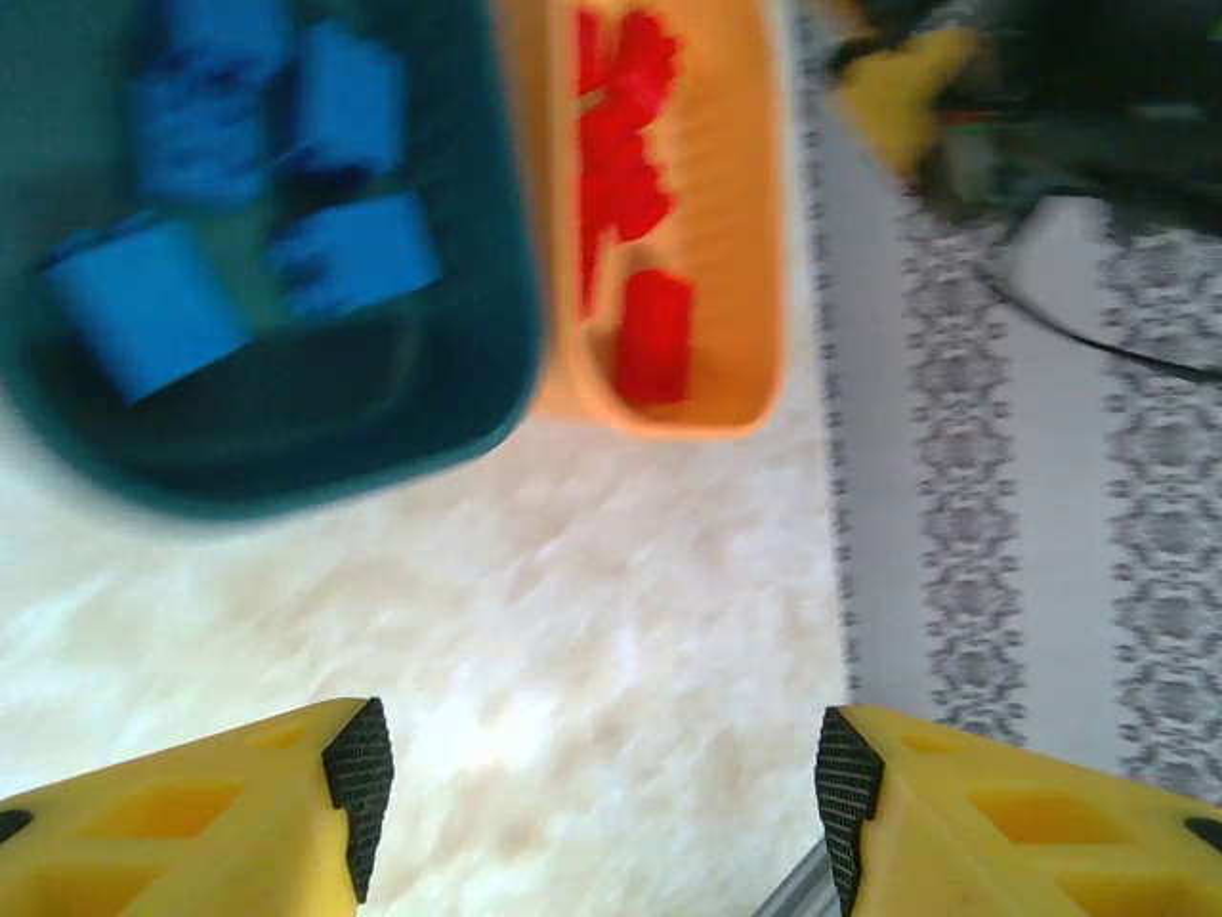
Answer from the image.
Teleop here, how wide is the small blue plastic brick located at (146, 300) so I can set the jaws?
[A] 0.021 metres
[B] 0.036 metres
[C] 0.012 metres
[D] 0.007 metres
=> B
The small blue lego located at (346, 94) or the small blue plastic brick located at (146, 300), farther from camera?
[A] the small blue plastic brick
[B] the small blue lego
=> B
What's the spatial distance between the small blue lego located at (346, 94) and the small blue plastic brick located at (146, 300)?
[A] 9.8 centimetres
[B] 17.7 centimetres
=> A
